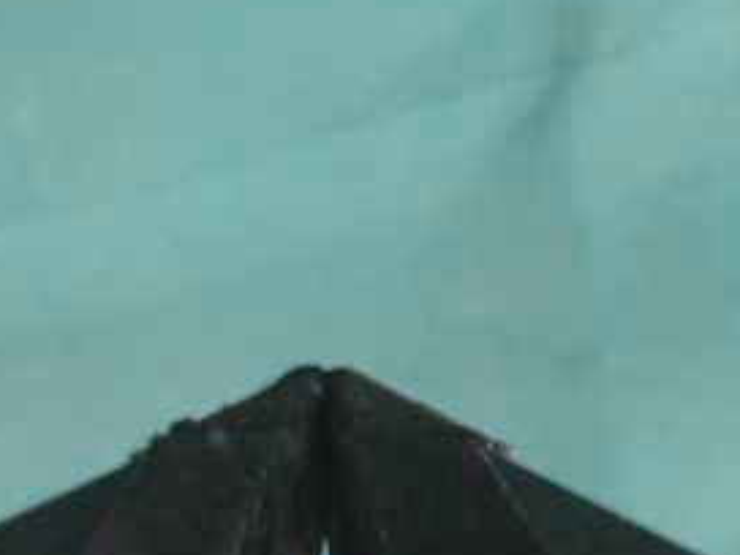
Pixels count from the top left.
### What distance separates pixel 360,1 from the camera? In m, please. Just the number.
0.443

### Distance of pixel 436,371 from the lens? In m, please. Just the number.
0.503

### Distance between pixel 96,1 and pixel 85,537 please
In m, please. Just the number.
0.330

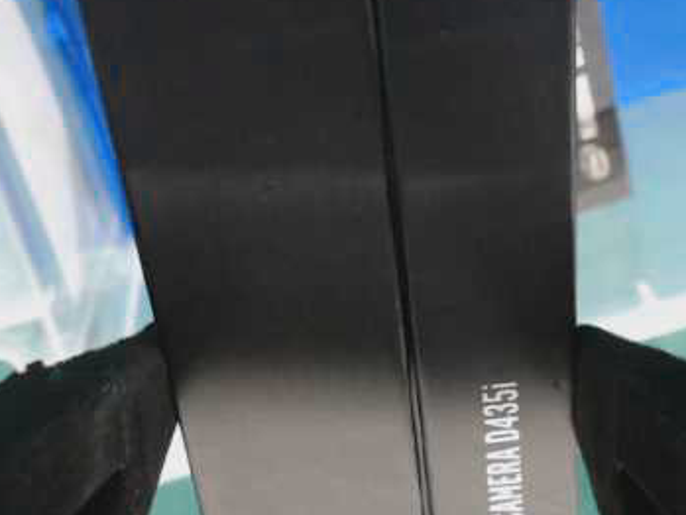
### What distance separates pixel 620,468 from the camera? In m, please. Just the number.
0.141

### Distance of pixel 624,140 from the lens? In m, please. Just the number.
0.428

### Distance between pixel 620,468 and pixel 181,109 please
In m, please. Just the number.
0.063

